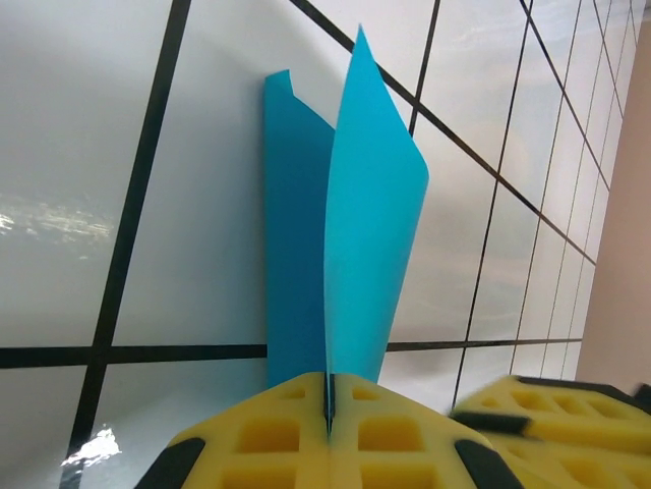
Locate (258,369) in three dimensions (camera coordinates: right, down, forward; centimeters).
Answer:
(-1.9, 3.6, 12.0)

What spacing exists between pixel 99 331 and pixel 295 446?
0.049 m

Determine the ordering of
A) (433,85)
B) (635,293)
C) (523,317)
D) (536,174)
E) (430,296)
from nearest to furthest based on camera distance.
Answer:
(433,85) → (430,296) → (536,174) → (523,317) → (635,293)

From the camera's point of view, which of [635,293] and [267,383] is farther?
[635,293]

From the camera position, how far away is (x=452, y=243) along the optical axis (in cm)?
20.4

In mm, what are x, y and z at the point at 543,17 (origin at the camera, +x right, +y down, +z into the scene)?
(144, -150, 260)

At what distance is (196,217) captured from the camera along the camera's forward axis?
99 millimetres

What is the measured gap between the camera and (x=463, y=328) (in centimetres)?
22.8

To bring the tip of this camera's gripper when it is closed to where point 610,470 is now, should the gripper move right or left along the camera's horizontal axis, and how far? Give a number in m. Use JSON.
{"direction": "right", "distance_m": 0.064}

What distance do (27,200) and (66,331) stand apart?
0.027 metres

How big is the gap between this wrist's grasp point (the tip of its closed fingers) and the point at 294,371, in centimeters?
2.7

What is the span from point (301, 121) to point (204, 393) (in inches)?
3.13

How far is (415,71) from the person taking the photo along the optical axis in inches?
6.30

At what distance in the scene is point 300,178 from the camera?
117mm

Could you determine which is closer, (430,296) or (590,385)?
(590,385)

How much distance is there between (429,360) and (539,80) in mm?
204

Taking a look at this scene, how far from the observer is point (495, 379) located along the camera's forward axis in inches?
11.08

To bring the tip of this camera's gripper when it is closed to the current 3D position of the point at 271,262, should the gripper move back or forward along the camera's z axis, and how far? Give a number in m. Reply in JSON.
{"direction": "forward", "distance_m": 0.021}

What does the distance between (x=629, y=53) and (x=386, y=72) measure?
544mm

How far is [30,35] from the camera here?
7.0 centimetres

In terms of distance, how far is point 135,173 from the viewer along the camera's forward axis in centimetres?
8.6

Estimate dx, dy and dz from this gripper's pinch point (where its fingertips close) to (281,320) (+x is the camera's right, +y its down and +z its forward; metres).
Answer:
(-0.014, -0.013, 0.025)

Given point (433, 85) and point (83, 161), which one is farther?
point (433, 85)

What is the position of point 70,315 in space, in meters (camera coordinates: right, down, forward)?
(-0.051, 0.014, 0.081)

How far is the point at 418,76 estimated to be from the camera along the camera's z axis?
0.162 meters

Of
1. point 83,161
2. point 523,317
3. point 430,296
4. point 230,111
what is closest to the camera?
point 83,161

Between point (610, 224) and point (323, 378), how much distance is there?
2.039 ft
